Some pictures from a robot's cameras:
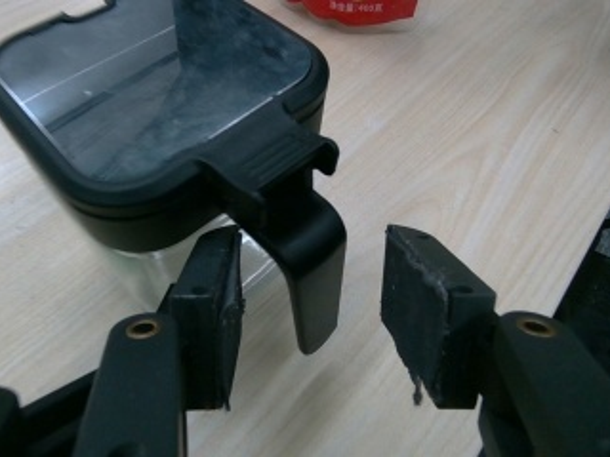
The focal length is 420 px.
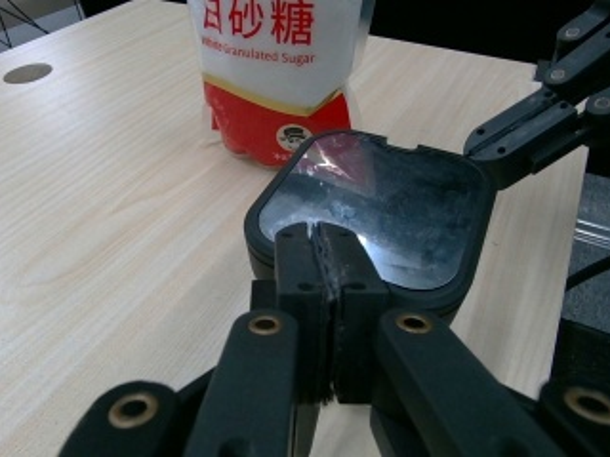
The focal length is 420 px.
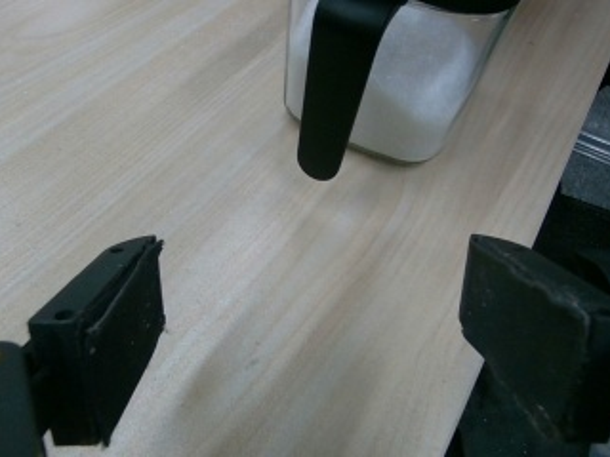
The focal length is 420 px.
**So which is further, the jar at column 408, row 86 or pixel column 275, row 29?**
Pixel column 275, row 29

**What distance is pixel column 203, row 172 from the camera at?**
Roughly 168mm

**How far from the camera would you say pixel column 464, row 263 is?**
Roughly 155mm

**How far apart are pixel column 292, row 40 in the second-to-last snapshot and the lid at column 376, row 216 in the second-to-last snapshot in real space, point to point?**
Roughly 140mm

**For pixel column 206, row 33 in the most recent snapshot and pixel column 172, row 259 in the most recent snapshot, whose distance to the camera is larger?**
Pixel column 206, row 33 in the most recent snapshot

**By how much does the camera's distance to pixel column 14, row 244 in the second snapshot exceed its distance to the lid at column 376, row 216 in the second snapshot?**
Roughly 128mm

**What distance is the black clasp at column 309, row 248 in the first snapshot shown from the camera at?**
Roughly 84mm

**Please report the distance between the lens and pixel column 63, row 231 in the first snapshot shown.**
Roughly 176mm

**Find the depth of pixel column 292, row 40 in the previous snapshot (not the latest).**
Roughly 218mm

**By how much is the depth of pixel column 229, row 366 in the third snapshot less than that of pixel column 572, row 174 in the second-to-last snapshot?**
173mm

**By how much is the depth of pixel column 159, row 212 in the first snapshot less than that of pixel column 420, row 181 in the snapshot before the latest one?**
42mm

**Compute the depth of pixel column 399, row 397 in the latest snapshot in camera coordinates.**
Roughly 127mm

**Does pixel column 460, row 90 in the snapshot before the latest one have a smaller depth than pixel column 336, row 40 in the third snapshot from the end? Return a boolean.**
False

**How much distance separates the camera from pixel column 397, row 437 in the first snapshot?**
Roughly 141mm

